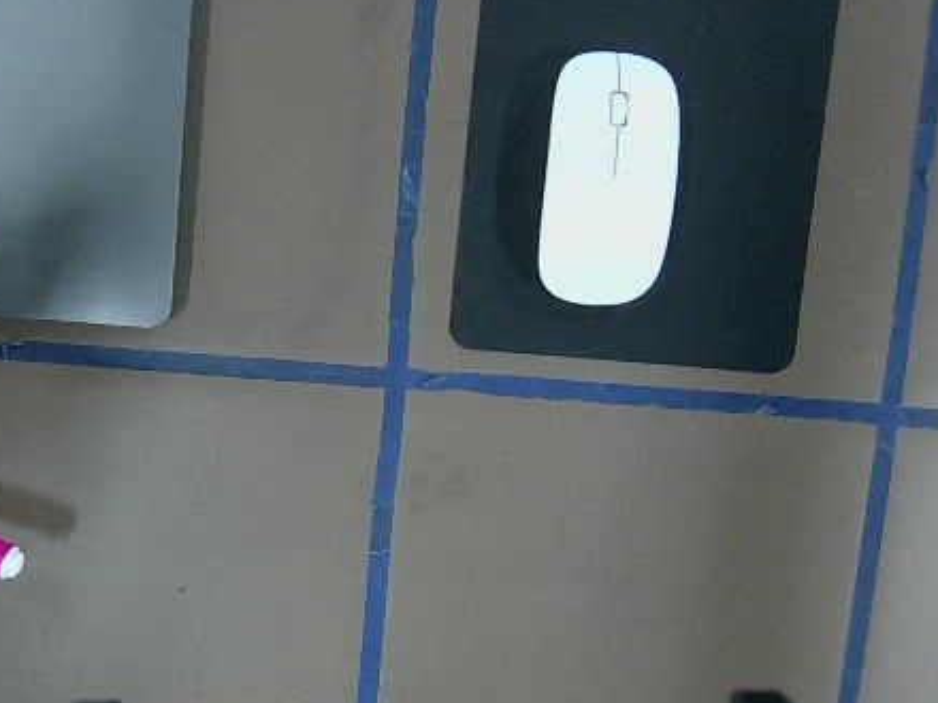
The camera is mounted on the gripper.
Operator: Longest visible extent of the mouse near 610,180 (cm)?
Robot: 11.2
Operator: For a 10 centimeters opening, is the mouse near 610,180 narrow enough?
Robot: Yes
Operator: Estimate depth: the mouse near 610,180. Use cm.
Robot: 43.8
